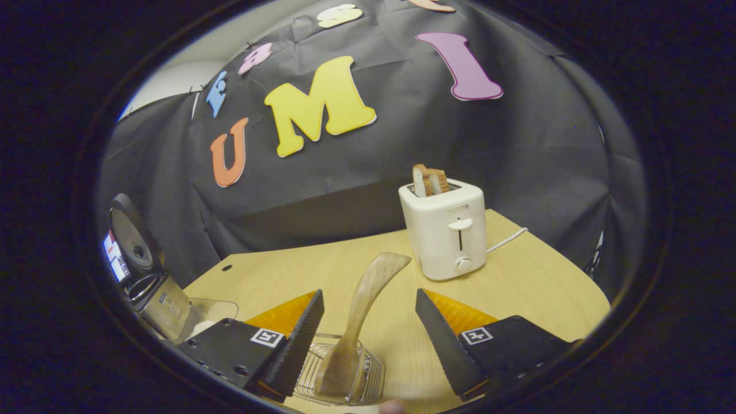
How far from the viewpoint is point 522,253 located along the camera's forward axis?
0.278 metres

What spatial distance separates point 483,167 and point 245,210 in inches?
35.19

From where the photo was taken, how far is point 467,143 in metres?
0.407

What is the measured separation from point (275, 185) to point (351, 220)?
12.49 inches

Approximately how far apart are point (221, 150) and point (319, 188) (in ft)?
2.047

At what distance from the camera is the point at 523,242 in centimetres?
30.7

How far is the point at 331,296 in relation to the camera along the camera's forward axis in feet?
1.136

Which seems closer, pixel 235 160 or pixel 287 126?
pixel 287 126

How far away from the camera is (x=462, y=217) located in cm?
25.7

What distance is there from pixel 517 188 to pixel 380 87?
0.506 m

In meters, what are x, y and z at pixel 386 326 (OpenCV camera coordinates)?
(0.029, 0.172, 0.240)

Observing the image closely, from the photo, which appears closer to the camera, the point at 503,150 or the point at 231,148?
the point at 503,150

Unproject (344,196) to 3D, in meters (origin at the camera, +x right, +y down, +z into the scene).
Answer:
(-0.067, -0.096, 0.561)

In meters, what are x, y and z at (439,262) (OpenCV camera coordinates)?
(0.119, 0.071, 0.289)

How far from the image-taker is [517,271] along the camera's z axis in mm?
245

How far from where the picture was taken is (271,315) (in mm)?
94

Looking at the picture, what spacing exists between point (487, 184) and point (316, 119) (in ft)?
1.804

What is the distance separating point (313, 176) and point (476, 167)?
0.487 metres

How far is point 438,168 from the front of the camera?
46.5cm

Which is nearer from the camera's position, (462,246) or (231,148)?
(462,246)

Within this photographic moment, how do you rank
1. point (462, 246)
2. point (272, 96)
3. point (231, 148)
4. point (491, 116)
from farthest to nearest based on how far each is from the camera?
point (231, 148), point (272, 96), point (491, 116), point (462, 246)

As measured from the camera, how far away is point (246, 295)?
393 millimetres

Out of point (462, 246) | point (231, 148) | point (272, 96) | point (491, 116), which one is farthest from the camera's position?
point (231, 148)
